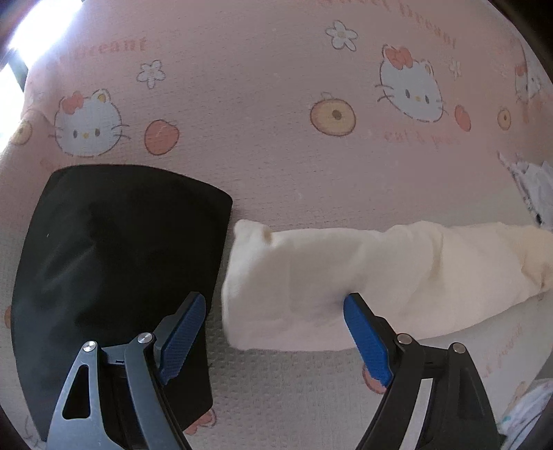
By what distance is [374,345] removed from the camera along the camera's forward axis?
0.250 feet

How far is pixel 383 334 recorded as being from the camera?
7.7 cm

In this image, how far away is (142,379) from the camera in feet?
0.156

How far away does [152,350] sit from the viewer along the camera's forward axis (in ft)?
0.221

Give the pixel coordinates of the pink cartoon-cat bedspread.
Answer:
(263, 104)

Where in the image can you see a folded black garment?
(118, 270)

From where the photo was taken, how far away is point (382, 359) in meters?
0.066

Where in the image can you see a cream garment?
(346, 277)

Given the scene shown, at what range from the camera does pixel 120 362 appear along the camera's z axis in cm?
5.6

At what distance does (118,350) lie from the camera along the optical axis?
0.203 ft

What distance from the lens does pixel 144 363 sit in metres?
0.056

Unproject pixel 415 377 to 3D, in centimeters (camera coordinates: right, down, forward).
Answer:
(4.8, 4.9, 4.8)
